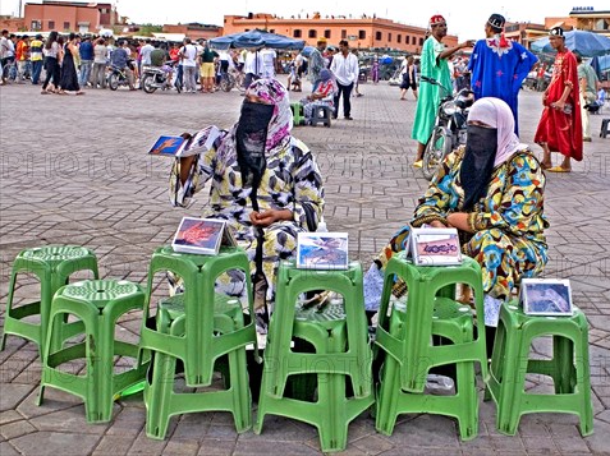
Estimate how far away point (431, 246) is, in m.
3.488
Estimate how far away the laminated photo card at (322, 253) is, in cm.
341.6
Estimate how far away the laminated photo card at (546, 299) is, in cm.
355.5
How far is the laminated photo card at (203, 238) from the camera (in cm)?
346.3
